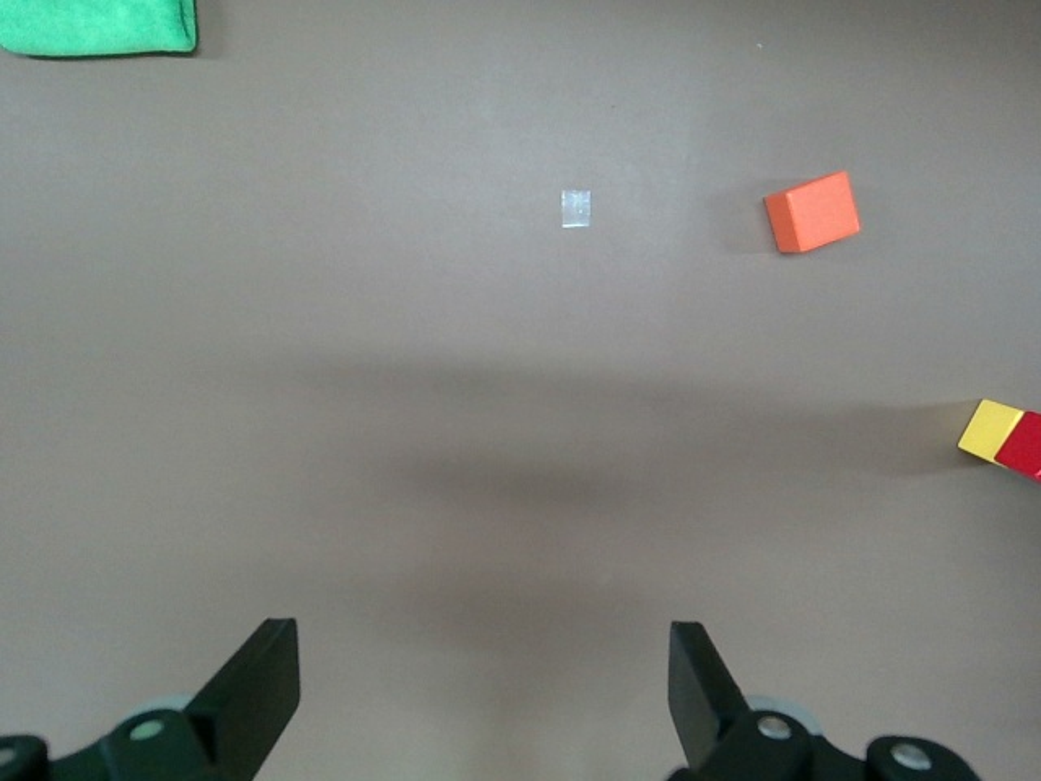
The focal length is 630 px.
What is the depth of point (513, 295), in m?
0.56
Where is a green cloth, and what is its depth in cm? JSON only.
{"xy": [44, 28], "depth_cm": 49.3}
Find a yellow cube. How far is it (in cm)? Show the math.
Pixel: (993, 423)
Edge pixels: (977, 455), (1003, 406)
Size in the image = √((1003 - 977)² + (455 - 406)²) = 55 px
Real size ≈ 4.8 cm
Distance from the camera = focal length × real size / size in the image = 630 × 4.8 / 55 = 55.0 cm
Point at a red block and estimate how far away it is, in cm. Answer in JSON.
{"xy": [1014, 454], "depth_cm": 52.1}
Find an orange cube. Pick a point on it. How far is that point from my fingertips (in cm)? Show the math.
Where the fingertips would meet: pixel (486, 635), depth ≈ 16.4 cm
Orange cube: pixel (810, 212), depth ≈ 49.4 cm
Ahead = object depth - fingertip depth = 49.4 - 16.4 = 33.0 cm
Right of the fingertips ≈ 23.5 cm
Down from the fingertips ≈ -20.8 cm
Straight-line distance = √(ahead² + right² + down²) = √(33.0² + 23.5² + (-20.8)²) = 45.5 cm
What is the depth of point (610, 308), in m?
0.56
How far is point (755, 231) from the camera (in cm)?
54.3
